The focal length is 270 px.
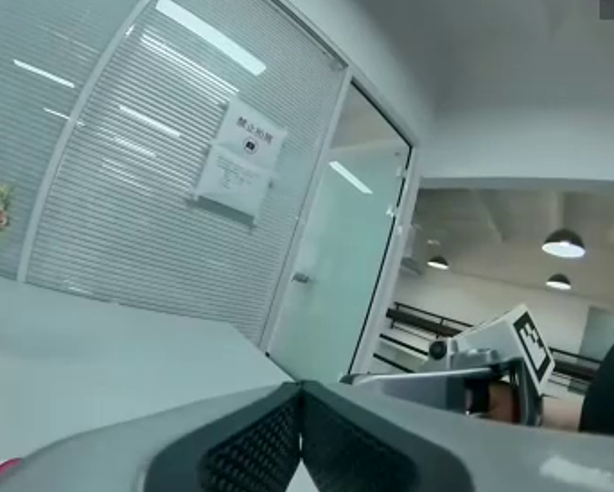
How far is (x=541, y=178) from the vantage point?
59.34 inches

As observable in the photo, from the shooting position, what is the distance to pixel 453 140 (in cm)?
211.4

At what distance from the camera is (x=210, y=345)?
84.3cm

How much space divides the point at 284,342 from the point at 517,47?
3.17m

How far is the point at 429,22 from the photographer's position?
2000 millimetres

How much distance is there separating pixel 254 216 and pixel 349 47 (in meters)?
1.33

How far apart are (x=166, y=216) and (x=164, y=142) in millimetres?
298

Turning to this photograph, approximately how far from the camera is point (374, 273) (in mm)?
2103

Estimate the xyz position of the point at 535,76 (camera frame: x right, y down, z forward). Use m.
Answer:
(1.949, -1.461, 1.681)

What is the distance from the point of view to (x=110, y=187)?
2.852 ft

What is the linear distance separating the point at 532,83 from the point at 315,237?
2277mm

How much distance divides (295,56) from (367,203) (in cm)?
112.1

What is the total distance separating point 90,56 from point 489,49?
307.2cm

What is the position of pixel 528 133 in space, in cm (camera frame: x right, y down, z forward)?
(168.3, -86.2, 164.0)

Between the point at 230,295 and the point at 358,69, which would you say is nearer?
the point at 230,295

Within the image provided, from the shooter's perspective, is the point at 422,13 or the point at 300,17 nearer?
the point at 300,17

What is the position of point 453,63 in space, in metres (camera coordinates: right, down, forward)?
(1.537, -1.930, 2.346)

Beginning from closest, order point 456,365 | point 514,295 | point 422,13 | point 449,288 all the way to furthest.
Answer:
1. point 456,365
2. point 422,13
3. point 514,295
4. point 449,288

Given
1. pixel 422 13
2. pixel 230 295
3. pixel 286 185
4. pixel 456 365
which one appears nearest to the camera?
pixel 456 365

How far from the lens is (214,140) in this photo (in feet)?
3.64

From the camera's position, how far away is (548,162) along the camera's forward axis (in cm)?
148.8

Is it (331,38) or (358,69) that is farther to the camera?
(358,69)

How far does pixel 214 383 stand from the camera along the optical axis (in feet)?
2.00
